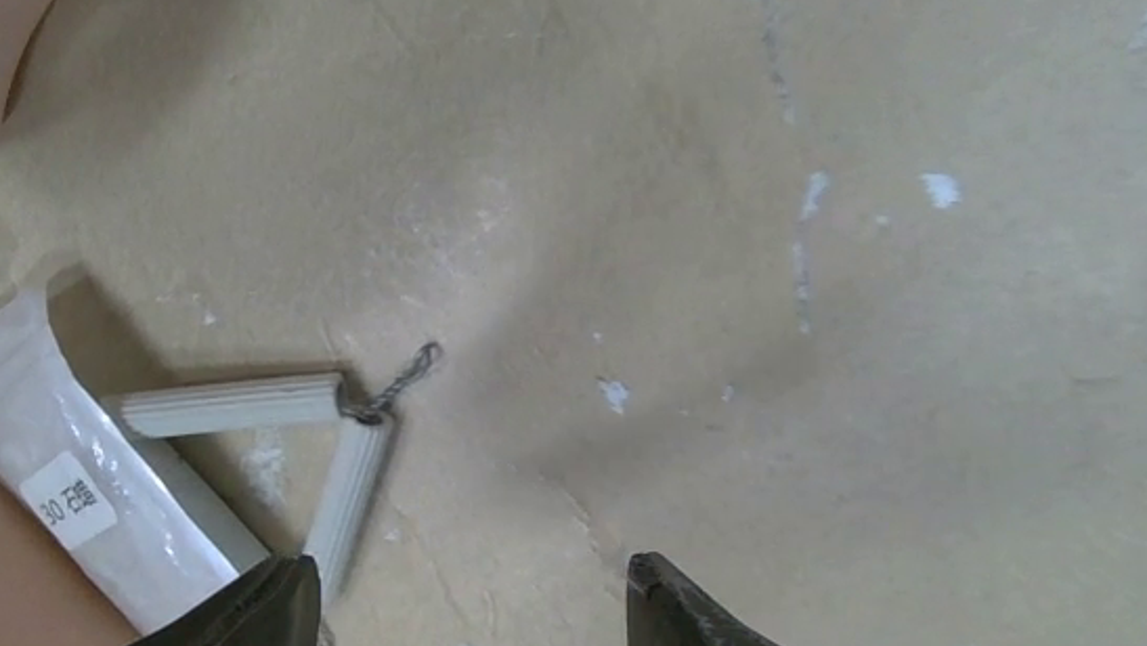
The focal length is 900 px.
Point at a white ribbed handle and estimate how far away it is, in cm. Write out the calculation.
Pixel: (271, 401)
Endpoints: (117, 417), (336, 396)
Size in pixels = sqrt((336 - 117)**2 + (417 - 396)**2) = 220 px
True size ~ 5.0 cm
Depth = focal length * true size / size in pixels = 900 * 5.0 / 220 = 20.5 cm
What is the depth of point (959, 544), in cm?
18.4
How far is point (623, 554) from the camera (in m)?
0.20
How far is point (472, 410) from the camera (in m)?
0.20
